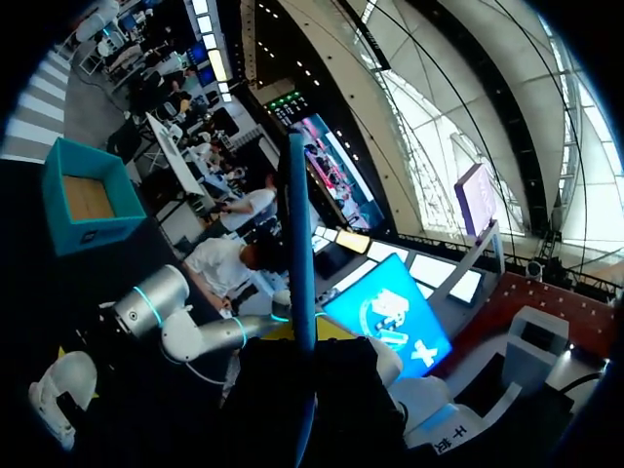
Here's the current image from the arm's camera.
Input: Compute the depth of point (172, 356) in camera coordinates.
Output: roughly 30.8 cm
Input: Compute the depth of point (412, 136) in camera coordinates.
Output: roughly 458.1 cm
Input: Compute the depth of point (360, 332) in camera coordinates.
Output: roughly 130.3 cm
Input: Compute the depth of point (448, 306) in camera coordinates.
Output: roughly 232.7 cm
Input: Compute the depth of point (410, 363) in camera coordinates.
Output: roughly 124.8 cm
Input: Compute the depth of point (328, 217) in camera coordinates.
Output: roughly 646.1 cm
